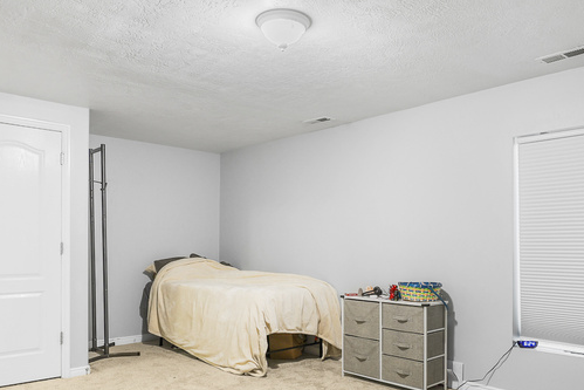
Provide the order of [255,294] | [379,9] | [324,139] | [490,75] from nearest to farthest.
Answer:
1. [379,9]
2. [490,75]
3. [255,294]
4. [324,139]

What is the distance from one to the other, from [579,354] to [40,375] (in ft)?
14.1

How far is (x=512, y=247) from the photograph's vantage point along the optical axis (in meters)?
3.77

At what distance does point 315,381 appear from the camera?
4160 mm

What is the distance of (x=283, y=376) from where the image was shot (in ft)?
14.2

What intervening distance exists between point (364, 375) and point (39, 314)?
112 inches

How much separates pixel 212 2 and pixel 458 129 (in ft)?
7.67

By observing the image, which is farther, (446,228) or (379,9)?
(446,228)

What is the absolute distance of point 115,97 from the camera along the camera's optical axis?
4448mm

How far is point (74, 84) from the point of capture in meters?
4.12

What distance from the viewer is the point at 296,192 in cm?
580

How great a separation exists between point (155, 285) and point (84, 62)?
2936 millimetres

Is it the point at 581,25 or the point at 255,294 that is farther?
the point at 255,294

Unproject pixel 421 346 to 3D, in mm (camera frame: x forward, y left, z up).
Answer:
(3745, -1014, -1181)

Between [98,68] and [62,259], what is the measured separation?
1742 mm

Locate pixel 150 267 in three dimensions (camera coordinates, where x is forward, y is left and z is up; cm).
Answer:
(622, 173, -93)

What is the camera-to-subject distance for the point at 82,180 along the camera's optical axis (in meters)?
4.68

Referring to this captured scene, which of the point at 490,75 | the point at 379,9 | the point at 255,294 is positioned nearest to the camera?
the point at 379,9

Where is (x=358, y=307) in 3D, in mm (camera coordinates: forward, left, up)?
(4296, -589, -998)

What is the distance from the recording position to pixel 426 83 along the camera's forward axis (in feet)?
13.0

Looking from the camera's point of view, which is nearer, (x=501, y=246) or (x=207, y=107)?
(x=501, y=246)

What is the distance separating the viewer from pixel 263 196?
20.5ft

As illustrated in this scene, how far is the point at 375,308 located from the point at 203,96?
2.27 metres
